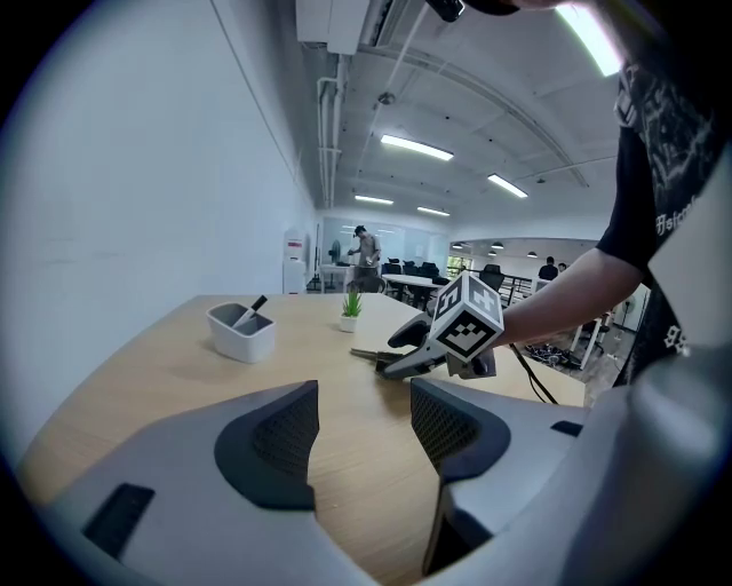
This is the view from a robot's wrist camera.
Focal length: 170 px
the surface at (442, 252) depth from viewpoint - 5.57 meters
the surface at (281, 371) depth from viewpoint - 0.29 meters
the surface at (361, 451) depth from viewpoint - 0.16 meters
